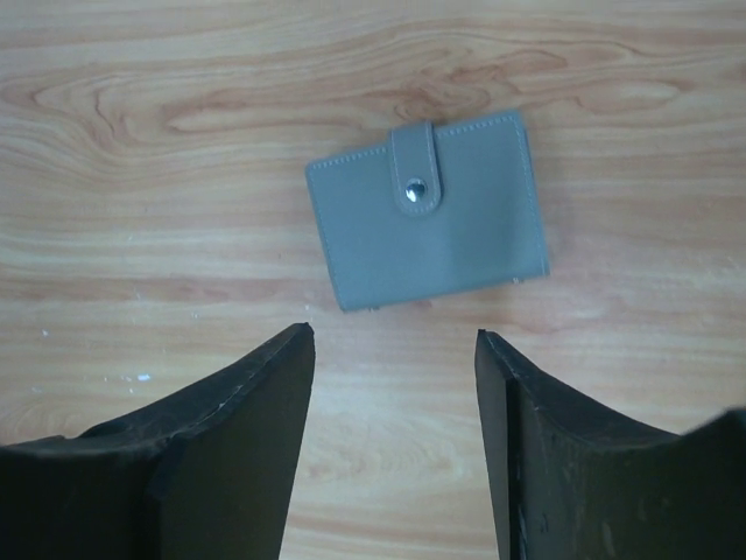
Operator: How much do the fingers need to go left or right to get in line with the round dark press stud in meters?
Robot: right: 0.007 meters
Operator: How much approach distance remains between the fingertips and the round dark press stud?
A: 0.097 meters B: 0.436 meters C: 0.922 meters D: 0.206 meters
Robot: A
